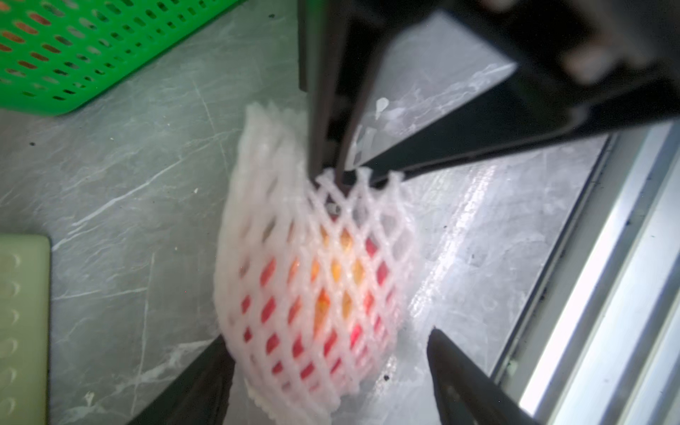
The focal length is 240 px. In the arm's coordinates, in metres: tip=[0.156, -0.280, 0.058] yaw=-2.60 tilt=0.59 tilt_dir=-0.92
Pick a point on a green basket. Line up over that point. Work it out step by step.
Green basket: pixel (72, 46)
Going straight down, the gripper lands at: (338, 309)
Offset right in the picture: about -0.139 m
Offset up in the picture: about 0.134 m
Picture right, in the arm's axes = (cos(yaw), sin(yaw)) = (cos(-2.60), sin(-2.60)) = (-0.857, -0.516)
Picture up, in the arm's axes = (-sin(yaw), cos(yaw)) = (0.516, -0.857)
Move = offset right * picture right + offset up * picture up = -0.139 * (-0.857, -0.516) + 0.134 * (0.516, -0.857) = (0.188, -0.043) m
Goal = tip + move = (0.156, -0.280) + (0.188, -0.043) = (0.344, -0.323) m
Distance to move = sqrt(0.188^2 + (-0.043)^2) = 0.193 m
Already lined up (within 0.02 m)? 0.193 >= 0.02, so no
